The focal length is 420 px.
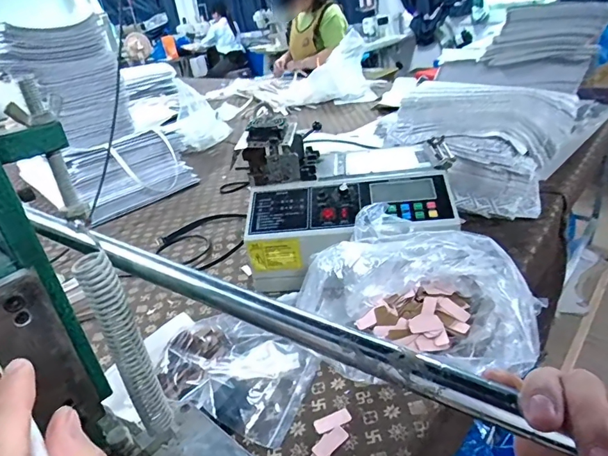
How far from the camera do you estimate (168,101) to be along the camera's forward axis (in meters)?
2.350

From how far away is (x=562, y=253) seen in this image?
3.304 feet

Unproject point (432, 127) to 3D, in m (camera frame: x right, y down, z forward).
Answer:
(0.302, -0.236, 0.997)

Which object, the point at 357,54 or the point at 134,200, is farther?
the point at 357,54

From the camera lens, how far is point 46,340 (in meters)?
0.255

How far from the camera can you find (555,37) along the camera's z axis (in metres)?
1.198

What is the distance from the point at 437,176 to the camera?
2.592ft

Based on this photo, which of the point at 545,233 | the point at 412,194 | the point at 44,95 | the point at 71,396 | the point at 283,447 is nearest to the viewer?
the point at 71,396

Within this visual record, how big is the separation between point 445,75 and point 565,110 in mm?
357

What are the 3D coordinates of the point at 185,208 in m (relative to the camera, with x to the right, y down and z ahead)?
(-0.341, -0.056, 1.219)

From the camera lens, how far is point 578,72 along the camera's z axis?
123.6 centimetres

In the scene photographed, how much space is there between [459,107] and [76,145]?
106.5 cm

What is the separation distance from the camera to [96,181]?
3.748ft

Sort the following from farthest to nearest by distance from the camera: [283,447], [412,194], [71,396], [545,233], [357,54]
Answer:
[357,54] > [545,233] > [412,194] > [283,447] > [71,396]

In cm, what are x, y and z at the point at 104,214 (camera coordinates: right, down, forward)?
(-54.6, -3.6, 116.1)

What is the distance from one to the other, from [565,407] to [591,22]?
132.0 centimetres

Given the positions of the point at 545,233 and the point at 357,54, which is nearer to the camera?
the point at 545,233

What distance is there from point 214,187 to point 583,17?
1.130m

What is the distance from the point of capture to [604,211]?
2.282 metres

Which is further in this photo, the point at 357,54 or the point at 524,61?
the point at 357,54

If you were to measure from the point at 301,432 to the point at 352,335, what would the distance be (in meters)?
0.382

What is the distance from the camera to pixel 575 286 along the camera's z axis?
6.265ft

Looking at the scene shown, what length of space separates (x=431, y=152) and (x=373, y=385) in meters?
0.501
